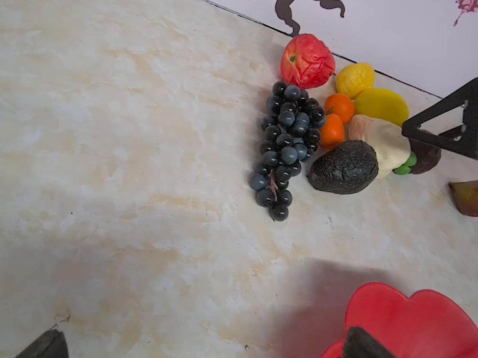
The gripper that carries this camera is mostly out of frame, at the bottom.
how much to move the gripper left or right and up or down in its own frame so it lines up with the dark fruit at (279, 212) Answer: Right by 0.082 meters; down by 0.072 meters.
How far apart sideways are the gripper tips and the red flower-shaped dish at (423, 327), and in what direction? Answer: Right by 0.207 meters.
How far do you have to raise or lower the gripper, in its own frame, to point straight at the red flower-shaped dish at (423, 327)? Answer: Down by 0.146 meters.
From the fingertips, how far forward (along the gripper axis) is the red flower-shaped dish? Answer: 0.121 meters.
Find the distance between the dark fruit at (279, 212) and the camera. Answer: 0.299 meters.
